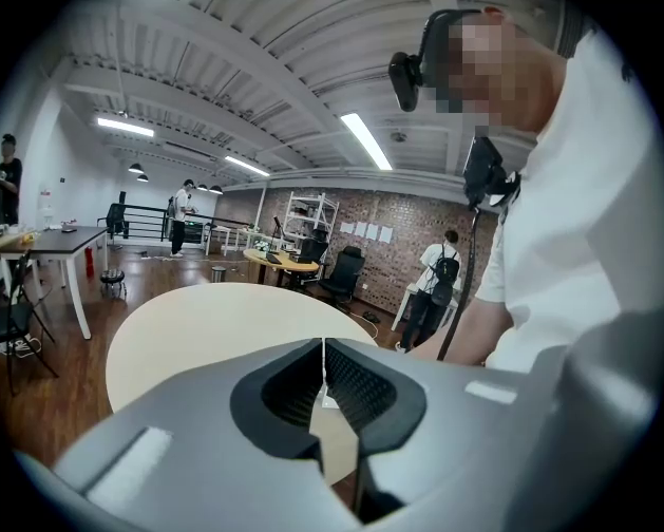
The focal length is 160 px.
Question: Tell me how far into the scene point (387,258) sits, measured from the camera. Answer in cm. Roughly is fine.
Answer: 233

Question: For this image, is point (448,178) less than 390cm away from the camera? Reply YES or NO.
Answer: YES

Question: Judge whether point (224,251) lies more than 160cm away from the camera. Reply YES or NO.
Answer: YES

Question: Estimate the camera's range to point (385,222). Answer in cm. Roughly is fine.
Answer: 235

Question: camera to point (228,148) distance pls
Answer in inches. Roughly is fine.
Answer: 100

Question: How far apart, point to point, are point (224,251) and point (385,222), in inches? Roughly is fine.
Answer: 132

